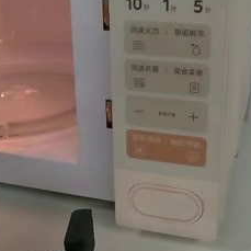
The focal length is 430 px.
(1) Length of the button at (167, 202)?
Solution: Probably 5.6 cm.
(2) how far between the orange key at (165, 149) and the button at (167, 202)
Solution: I'd say 4.5 cm.
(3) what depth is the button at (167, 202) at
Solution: 32.9 cm, roughly.
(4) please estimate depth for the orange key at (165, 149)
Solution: 31.5 cm or so.
